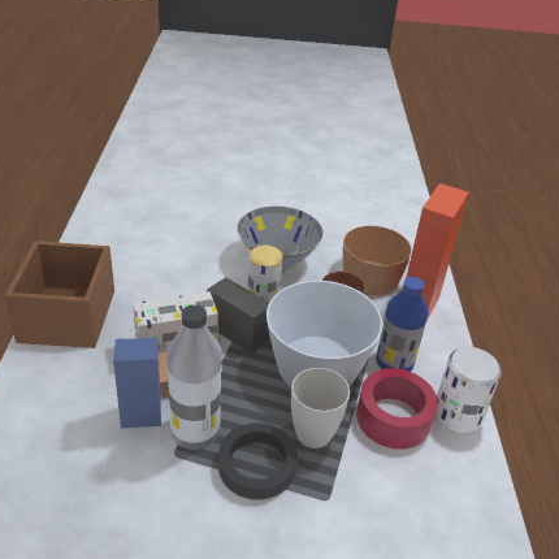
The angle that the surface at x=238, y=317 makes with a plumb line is 1°.
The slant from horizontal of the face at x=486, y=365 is 0°.
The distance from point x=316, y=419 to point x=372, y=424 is 10.5 cm.
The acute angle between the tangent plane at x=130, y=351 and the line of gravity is 90°.
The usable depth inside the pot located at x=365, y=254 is 7.4 cm.
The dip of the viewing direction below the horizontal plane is 38°.
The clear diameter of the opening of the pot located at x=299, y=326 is 16.6 cm.
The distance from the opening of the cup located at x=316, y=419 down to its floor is 8.8 cm.
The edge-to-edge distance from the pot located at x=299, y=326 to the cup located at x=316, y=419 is 0.9 cm.
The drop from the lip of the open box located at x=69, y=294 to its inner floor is 8.9 cm.
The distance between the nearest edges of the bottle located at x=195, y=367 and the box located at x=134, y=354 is 1.5 cm.
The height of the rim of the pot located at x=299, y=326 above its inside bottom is 9.8 cm.
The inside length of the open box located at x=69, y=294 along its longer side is 12.4 cm.
